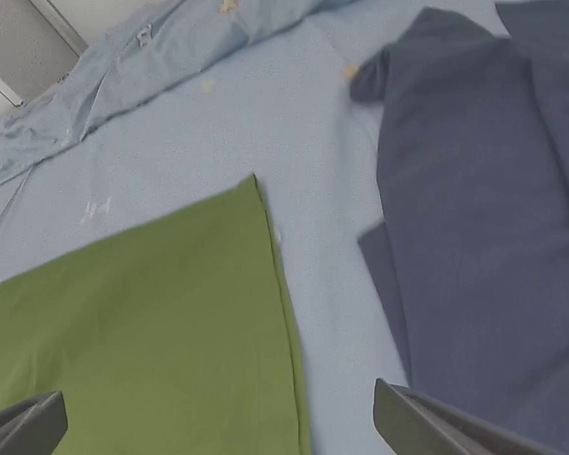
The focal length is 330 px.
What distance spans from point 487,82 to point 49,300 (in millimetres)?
433

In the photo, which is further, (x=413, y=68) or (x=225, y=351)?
(x=413, y=68)

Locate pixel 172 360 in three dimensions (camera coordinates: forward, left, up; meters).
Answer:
(0.204, 0.073, -0.090)

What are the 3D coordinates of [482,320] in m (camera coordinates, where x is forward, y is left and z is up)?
(0.161, -0.104, -0.047)

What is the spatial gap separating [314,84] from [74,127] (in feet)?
1.463

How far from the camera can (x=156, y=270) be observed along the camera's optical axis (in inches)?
10.01

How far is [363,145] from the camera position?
0.861 feet

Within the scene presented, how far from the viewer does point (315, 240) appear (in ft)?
0.756

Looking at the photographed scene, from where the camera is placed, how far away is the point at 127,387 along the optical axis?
0.651 ft

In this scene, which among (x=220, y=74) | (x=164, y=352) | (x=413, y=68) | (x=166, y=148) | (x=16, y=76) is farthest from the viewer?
(x=16, y=76)

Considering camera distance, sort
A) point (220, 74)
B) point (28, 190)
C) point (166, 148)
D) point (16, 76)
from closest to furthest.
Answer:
point (166, 148)
point (220, 74)
point (28, 190)
point (16, 76)

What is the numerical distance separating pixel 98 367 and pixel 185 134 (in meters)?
0.272

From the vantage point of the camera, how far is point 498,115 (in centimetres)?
21.7

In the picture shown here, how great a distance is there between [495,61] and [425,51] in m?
0.056

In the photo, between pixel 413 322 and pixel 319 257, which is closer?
pixel 413 322

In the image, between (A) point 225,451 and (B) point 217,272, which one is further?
(B) point 217,272

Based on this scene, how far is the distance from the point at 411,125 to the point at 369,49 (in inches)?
5.78

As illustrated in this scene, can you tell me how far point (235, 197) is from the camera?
0.277 m

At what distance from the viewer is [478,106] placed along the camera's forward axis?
0.738 feet

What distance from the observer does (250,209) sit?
26.1cm

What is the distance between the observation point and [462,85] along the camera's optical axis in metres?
0.232

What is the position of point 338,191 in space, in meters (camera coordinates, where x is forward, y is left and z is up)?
(0.246, -0.039, 0.026)

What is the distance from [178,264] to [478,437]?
231 mm
